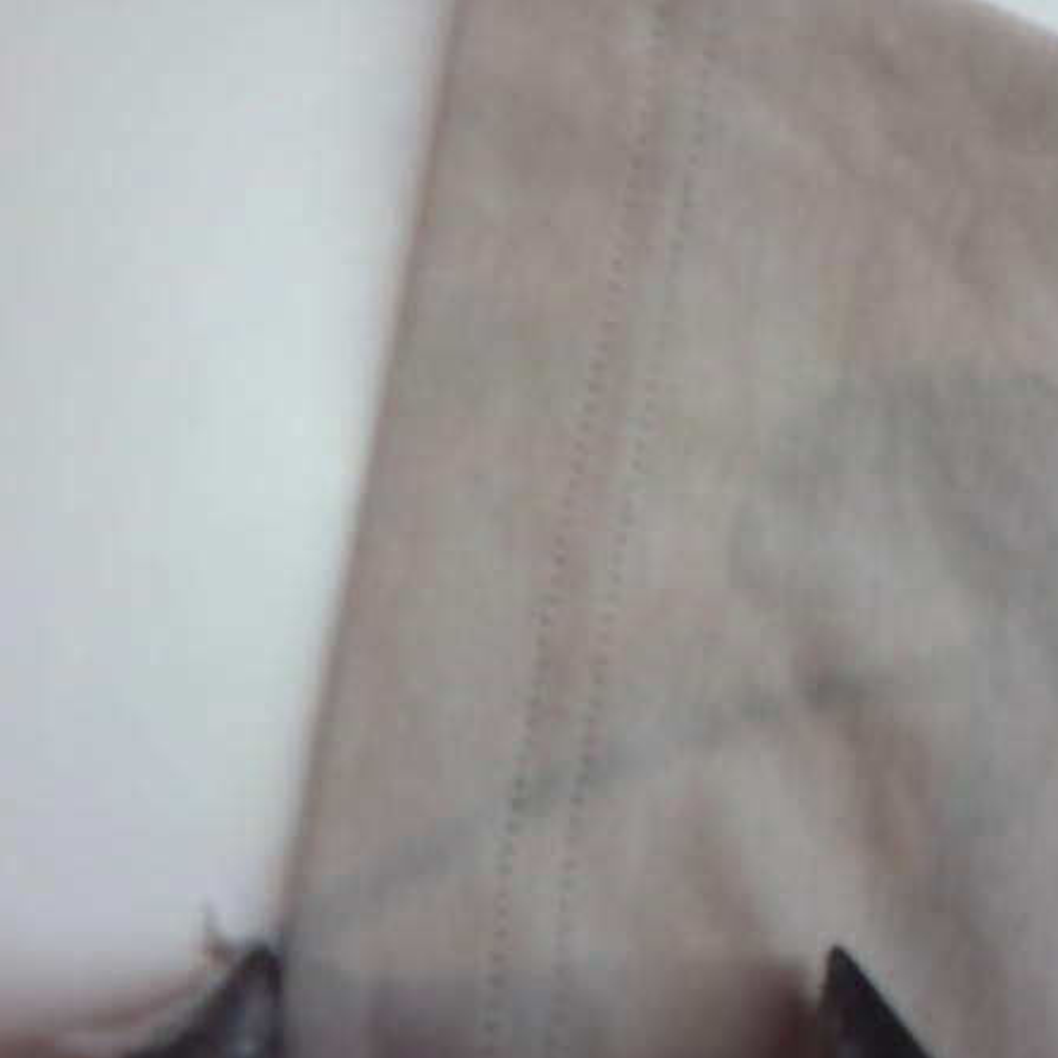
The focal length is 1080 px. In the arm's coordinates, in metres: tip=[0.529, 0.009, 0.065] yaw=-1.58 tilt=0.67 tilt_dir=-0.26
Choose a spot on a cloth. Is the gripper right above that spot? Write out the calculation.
Cloth: pixel (873, 544)
Where the gripper would land: (528, 956)
Offset right in the image ≈ 0.039 m
Offset up in the image ≈ 0.044 m
Image right, in the arm's axes = (cos(yaw), sin(yaw)) = (cos(-1.58), sin(-1.58)) = (-0.009, -1.000)
Image up, in the arm's axes = (-sin(yaw), cos(yaw)) = (1.000, -0.009)
Move = offset right × image right + offset up × image up = 0.039 × (-0.009, -1.000) + 0.044 × (1.000, -0.009) = (0.044, -0.039) m
Target = tip + move = (0.529, 0.009) + (0.044, -0.039) = (0.573, -0.030) m
Length of the move = √(0.044² + (-0.039)²) = 0.059 m
Lined up (within 0.02 m)? 0.059 ≥ 0.02, so no
